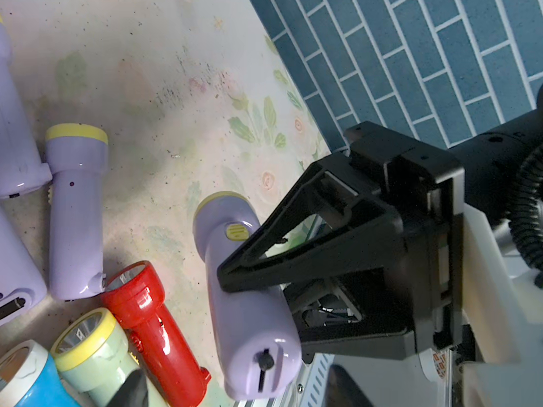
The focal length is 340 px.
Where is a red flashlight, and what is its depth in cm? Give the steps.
Location: (132, 297)
Endpoints: (119, 272), (202, 398)
Apparent span = √((202 - 119)² + (398 - 272)²) = 151 px
Physical span ≈ 12.2 cm
Distance from the camera = focal length · physical span / apparent span = 340 · 12.2 / 151 = 27.5 cm
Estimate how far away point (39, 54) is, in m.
0.293
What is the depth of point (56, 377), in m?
0.214
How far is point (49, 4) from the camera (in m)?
0.311
